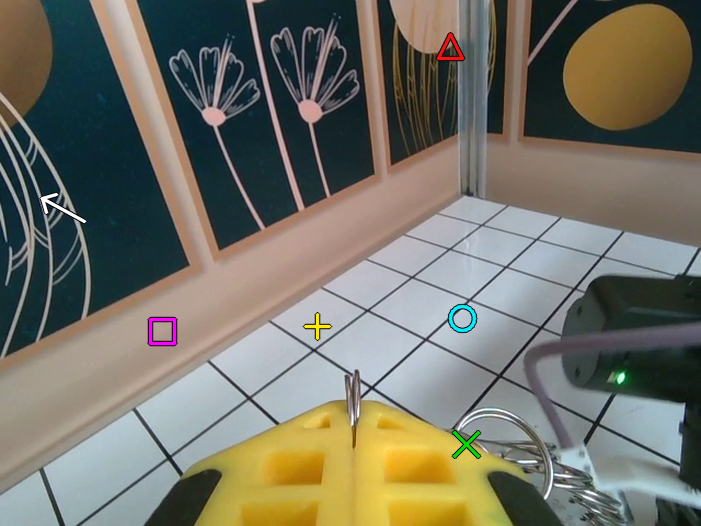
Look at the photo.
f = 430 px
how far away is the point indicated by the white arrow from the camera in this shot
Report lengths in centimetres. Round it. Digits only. 42
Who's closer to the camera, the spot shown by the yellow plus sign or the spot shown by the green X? spot shown by the green X
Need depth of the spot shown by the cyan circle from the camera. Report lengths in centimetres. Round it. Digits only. 57
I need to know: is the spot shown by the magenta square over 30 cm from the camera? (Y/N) Y
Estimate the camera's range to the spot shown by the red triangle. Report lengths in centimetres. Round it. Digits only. 79
